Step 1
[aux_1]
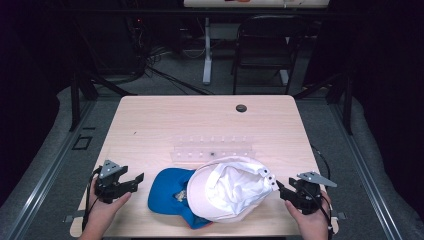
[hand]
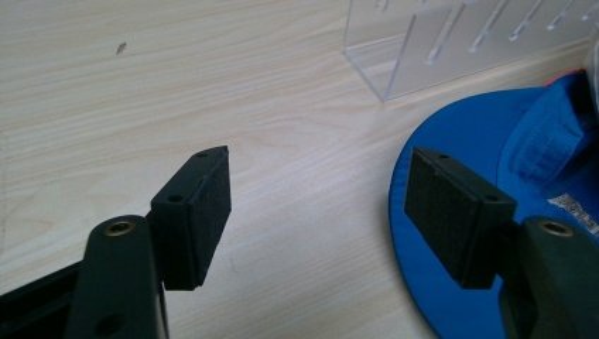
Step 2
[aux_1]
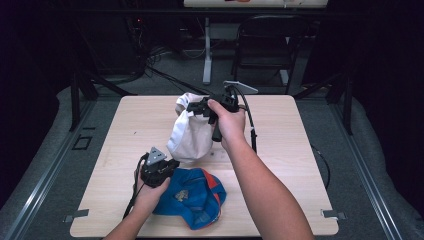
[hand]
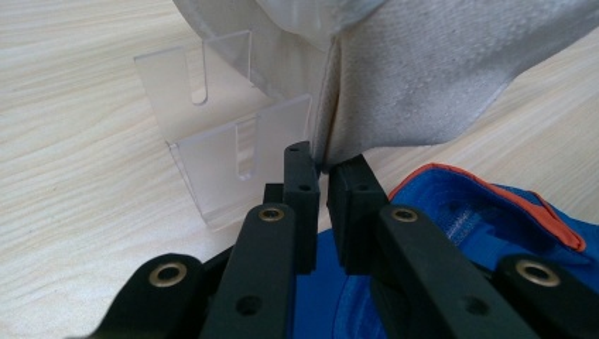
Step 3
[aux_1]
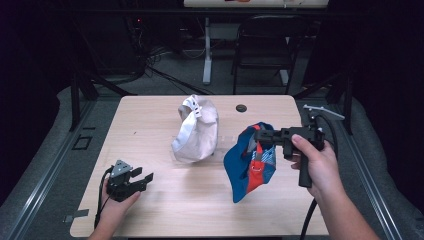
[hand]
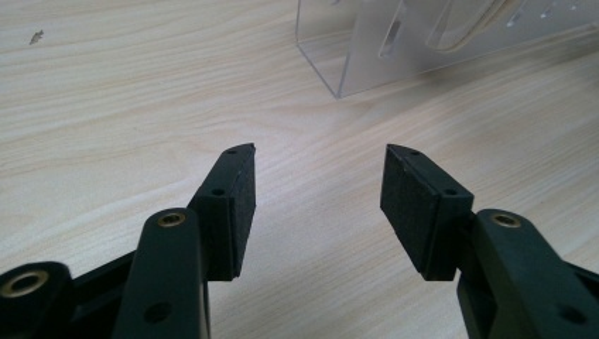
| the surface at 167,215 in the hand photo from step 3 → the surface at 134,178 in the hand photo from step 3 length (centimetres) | 10 |
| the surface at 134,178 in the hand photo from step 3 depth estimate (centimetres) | 16 |
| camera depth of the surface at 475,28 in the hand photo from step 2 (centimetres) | 7 |
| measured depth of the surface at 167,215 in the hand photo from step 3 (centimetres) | 7 |
